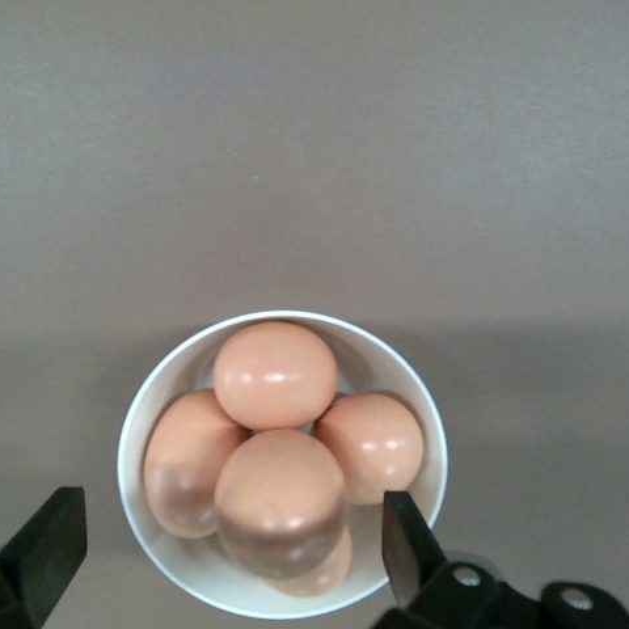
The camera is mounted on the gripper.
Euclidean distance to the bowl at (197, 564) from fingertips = 0.051 meters
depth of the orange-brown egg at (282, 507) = 0.155 meters
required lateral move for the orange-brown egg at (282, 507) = right
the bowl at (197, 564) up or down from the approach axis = down
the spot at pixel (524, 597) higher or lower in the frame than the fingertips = lower
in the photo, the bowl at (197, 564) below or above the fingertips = below
